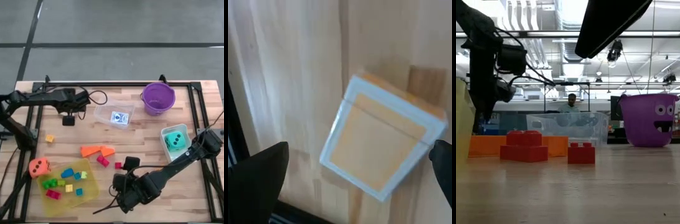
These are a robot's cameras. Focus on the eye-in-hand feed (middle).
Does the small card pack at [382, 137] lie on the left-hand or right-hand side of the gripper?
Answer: Right, I think.
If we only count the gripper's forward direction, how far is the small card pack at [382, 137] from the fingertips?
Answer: Approximately 1.3 inches.
